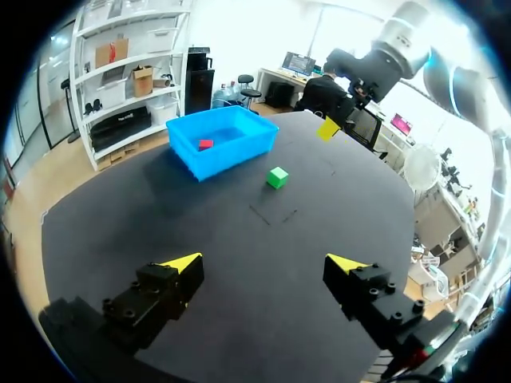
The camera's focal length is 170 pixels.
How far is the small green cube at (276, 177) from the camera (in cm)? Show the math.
Actual size ≈ 4.1 cm
Opposite edges: (270, 184), (284, 170)
Size in pixels = √((284 − 270)² + (184 − 170)²) = 20 px
Distance = focal length × actual size ÷ size in pixels = 170 × 4.1 ÷ 20 = 34.8 cm
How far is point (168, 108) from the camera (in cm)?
137.0
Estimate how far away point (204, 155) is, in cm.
27.7
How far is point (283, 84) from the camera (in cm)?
248.6
